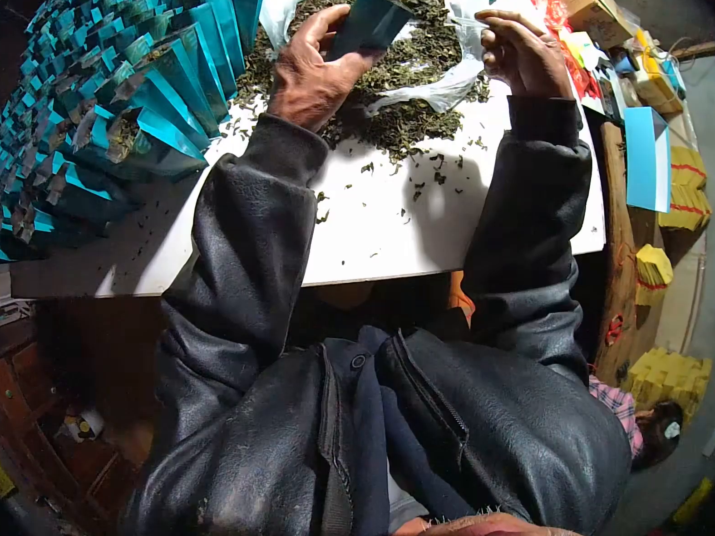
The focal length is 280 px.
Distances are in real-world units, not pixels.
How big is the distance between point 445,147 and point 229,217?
250 millimetres

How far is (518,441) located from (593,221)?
0.402m

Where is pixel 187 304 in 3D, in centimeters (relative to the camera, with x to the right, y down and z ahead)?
(-14.9, 3.3, 21.1)

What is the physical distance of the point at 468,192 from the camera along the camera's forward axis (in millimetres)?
306

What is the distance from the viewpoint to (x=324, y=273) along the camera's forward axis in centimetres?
29.8

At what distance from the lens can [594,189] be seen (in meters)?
0.334

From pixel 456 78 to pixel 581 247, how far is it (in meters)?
0.320

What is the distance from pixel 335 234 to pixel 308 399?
17.0 centimetres

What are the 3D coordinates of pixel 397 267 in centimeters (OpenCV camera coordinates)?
(4.5, -0.1, 30.6)

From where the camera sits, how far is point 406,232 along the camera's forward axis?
0.303m

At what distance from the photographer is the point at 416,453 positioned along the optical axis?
0.154 meters

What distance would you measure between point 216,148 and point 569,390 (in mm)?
430

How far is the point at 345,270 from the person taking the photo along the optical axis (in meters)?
0.299

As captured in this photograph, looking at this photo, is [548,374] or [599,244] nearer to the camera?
[548,374]

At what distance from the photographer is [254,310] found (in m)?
0.219

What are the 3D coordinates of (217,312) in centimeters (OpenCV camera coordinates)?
(-11.6, 3.8, 20.8)

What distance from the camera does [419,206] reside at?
30.1cm

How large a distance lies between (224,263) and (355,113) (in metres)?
0.212

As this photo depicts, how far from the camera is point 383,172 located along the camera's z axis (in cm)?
29.4

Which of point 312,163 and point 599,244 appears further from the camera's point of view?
point 599,244
